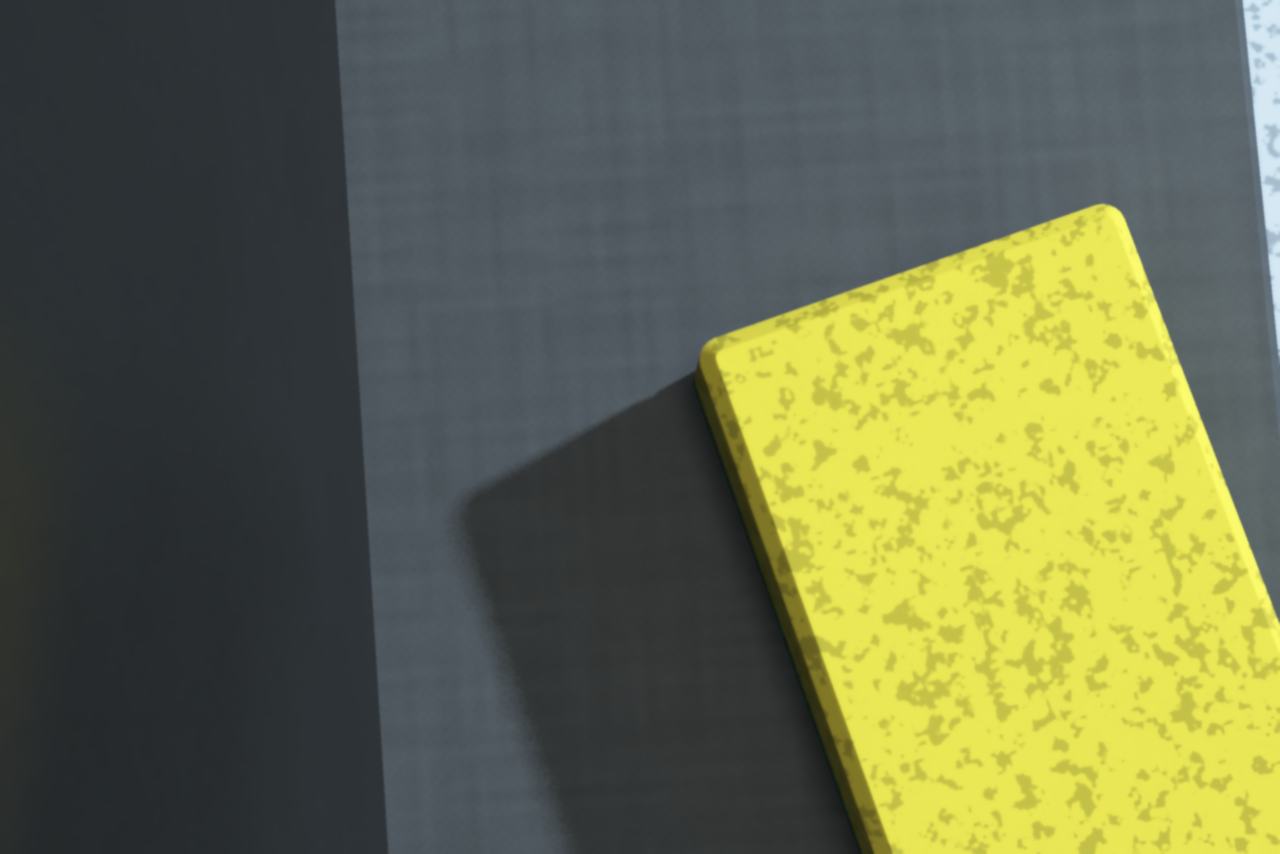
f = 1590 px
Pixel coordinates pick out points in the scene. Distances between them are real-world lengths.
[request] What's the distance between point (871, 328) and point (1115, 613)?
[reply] Roughly 1.9 inches in a straight line.
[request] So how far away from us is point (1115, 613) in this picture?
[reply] Roughly 7.9 inches from the viewpoint.
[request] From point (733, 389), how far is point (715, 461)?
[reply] Best guess: 1.2 inches.
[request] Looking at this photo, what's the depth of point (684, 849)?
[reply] The depth is 8.9 inches.
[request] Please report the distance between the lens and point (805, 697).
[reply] About 8.8 inches from the camera.
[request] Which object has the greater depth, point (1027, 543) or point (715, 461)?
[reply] Point (715, 461) is farther.
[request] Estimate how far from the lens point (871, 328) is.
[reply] About 8.0 inches.
